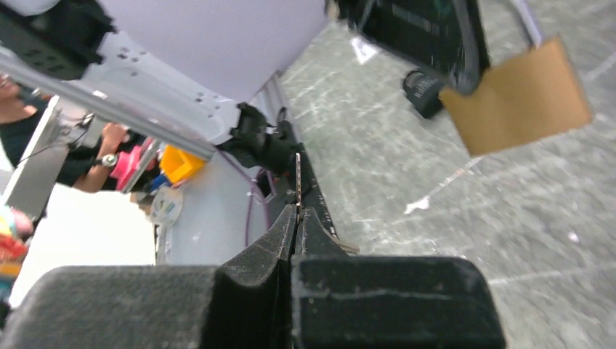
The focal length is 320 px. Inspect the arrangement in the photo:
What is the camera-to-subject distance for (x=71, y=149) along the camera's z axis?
859mm

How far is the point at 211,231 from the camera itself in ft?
2.380

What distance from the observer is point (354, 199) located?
464mm

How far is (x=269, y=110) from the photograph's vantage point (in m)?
0.749

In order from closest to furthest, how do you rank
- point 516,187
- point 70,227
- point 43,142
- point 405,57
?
1. point 405,57
2. point 516,187
3. point 43,142
4. point 70,227

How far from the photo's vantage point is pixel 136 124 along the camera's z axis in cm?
73.6

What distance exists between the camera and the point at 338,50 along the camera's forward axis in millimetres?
640

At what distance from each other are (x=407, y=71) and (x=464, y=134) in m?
0.302

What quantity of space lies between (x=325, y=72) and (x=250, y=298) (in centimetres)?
64.0

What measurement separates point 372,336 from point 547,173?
0.354 m

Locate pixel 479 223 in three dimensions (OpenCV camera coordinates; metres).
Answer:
(0.174, 0.053, 0.330)

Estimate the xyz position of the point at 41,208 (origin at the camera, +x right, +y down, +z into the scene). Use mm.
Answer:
(-738, 95, 844)

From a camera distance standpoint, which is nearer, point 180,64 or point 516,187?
point 516,187

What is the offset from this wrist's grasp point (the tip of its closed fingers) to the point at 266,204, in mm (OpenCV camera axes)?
(-84, 42, 459)

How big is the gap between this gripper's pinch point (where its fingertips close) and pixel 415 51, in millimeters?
123

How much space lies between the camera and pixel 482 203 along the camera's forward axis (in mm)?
335

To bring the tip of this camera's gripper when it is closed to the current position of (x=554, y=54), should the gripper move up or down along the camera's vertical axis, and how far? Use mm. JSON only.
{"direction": "up", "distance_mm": 82}

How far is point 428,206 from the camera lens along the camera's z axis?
377 millimetres

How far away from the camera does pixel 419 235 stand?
0.372 meters

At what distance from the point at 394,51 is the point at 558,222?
226 mm

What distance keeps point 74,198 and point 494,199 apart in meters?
3.313

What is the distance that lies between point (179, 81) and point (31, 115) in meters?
1.355

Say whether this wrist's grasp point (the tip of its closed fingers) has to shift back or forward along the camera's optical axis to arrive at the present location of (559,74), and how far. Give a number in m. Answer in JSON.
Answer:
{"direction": "forward", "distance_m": 0.020}

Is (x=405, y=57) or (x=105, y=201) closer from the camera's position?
(x=405, y=57)

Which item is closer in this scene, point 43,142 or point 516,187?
point 516,187

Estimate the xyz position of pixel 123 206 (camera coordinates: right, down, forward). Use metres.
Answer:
(-1.840, 0.320, 3.034)

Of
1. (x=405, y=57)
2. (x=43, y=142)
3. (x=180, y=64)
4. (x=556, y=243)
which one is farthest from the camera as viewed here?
(x=43, y=142)
